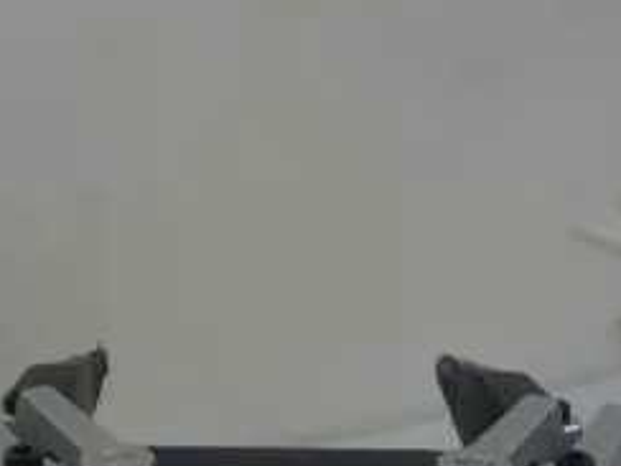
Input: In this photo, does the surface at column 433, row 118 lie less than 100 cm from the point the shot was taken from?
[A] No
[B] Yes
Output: [B]
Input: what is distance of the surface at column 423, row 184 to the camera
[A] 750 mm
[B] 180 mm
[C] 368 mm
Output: [A]
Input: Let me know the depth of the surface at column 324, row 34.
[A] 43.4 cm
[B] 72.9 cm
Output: [B]
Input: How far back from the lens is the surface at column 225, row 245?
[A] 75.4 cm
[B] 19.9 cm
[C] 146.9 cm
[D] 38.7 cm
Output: [A]
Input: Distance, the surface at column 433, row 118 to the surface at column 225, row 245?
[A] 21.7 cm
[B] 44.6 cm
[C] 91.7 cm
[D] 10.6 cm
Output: [A]
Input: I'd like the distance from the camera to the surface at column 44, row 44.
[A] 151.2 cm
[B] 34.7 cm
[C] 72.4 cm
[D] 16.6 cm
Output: [C]
